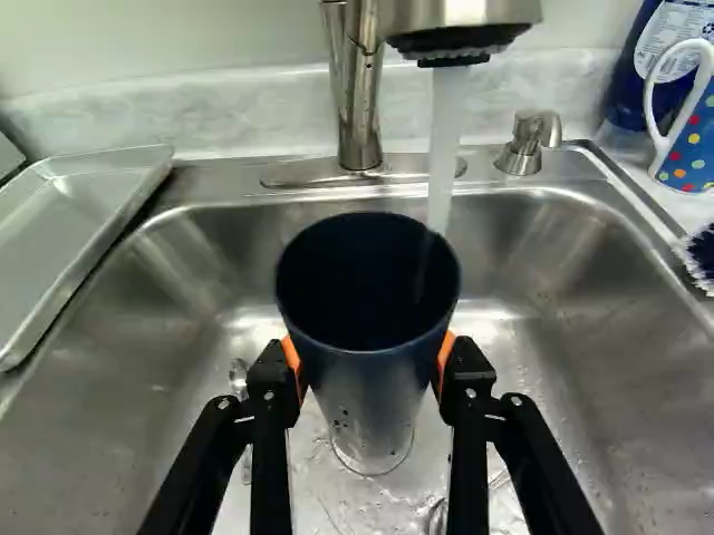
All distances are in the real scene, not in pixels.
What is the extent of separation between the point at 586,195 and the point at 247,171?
16.34 inches

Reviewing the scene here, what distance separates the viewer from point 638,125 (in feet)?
1.009

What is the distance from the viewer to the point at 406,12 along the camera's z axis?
0.079 m

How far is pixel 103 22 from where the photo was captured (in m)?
0.297

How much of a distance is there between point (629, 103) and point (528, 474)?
431 millimetres

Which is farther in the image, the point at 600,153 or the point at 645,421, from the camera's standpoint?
the point at 600,153

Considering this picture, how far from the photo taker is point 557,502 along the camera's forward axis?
81 millimetres

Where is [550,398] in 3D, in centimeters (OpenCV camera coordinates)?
(23.6, 15.5, 34.1)

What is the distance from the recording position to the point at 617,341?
0.268 metres

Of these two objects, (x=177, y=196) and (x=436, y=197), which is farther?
(x=177, y=196)

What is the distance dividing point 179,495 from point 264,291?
35.4 cm

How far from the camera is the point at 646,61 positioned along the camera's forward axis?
27.3 cm

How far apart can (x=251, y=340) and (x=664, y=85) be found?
2.021 ft

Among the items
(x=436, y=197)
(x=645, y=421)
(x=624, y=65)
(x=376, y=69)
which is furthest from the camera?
(x=624, y=65)

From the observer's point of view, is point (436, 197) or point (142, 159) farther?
point (142, 159)

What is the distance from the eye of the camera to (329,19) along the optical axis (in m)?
0.220

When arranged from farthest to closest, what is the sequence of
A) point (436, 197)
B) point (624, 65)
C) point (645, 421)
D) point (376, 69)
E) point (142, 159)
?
point (142, 159) → point (624, 65) → point (645, 421) → point (376, 69) → point (436, 197)

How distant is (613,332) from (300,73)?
18.42 inches

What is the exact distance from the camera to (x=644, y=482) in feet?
0.765

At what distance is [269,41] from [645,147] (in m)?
0.484

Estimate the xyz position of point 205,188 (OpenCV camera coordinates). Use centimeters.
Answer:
(-21.1, -11.7, 34.3)

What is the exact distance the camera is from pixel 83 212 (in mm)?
320

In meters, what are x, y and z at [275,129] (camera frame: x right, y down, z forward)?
(-0.132, -0.211, 0.374)
